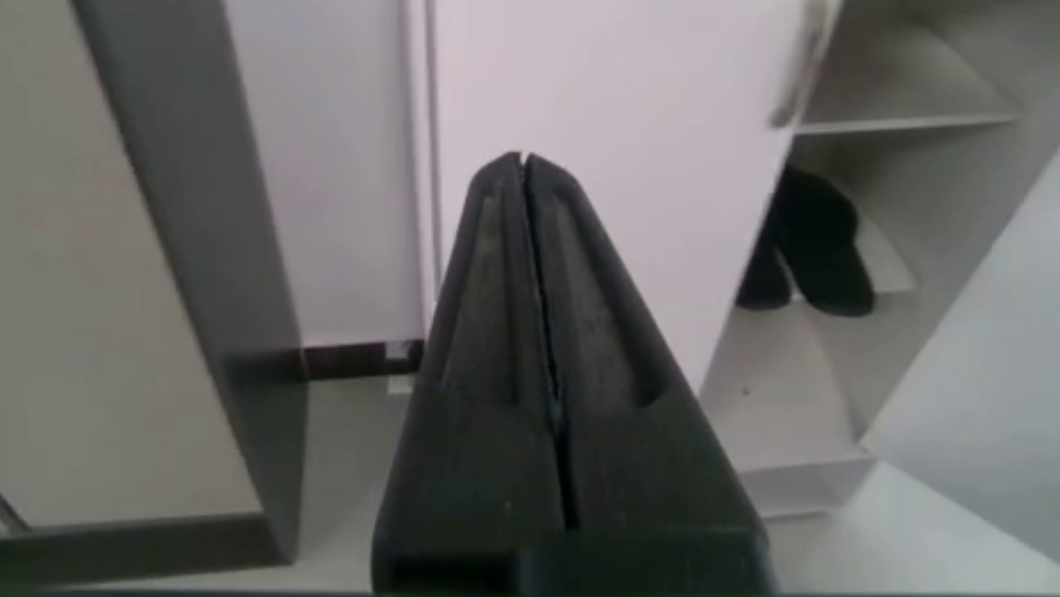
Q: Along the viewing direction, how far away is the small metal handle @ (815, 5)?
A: Approx. 47 cm
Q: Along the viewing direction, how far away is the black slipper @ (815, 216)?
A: Approx. 80 cm
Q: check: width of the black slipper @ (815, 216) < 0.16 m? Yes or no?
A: Yes
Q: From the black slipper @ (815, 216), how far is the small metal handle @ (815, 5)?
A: Approx. 39 cm
